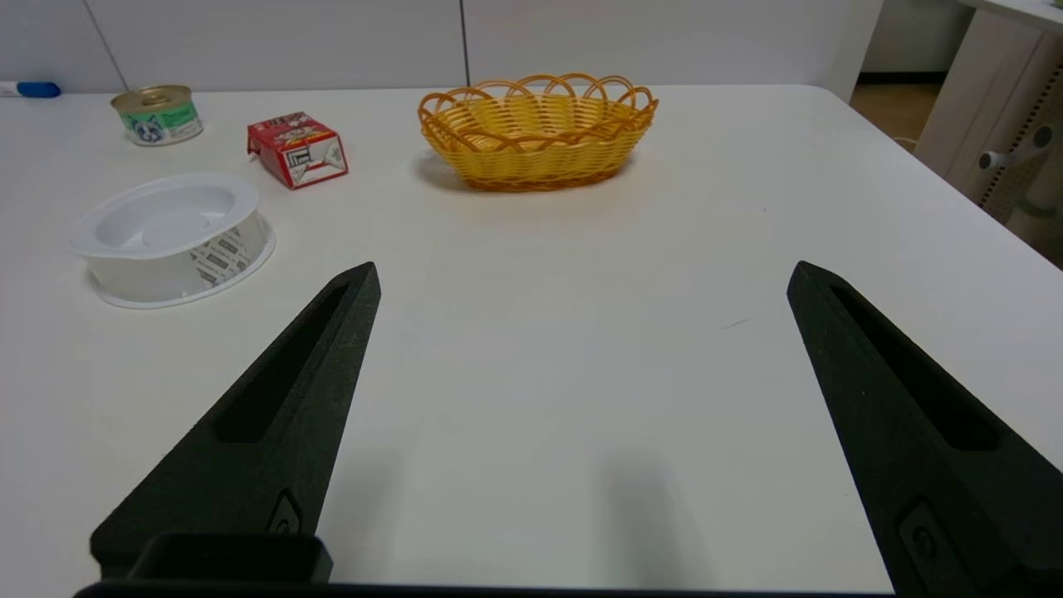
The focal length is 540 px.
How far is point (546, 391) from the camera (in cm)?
25.8
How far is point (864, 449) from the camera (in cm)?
8.9
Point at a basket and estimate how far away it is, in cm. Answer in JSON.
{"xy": [526, 139], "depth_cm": 38.4}
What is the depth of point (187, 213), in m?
0.37
